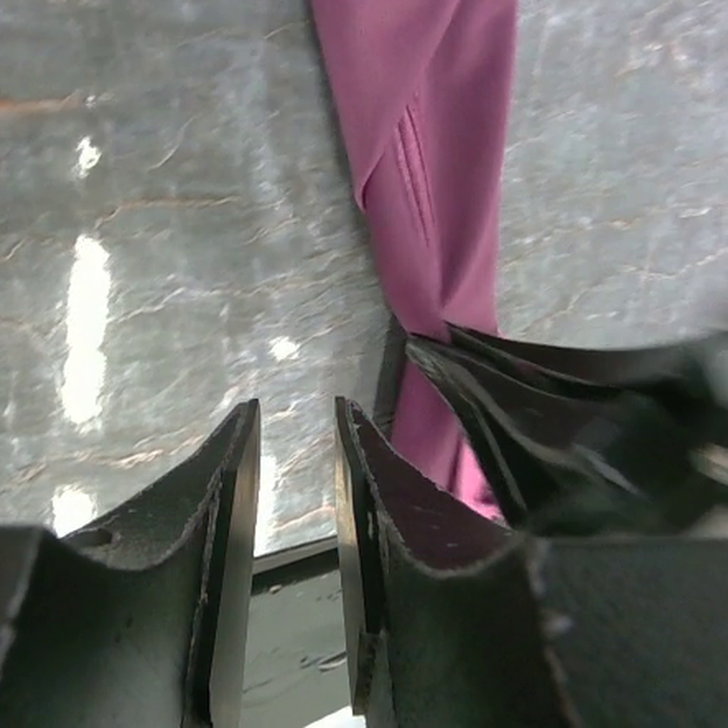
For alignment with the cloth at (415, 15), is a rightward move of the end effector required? Yes.
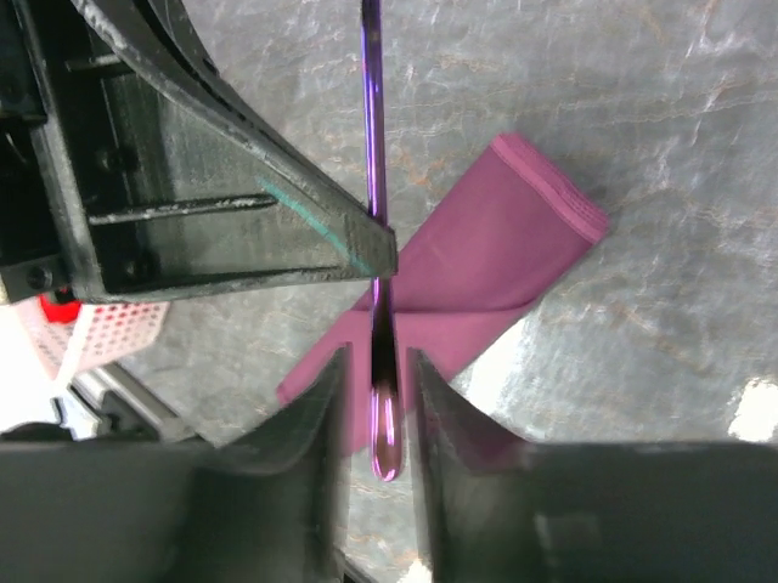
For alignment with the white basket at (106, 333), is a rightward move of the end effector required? No.
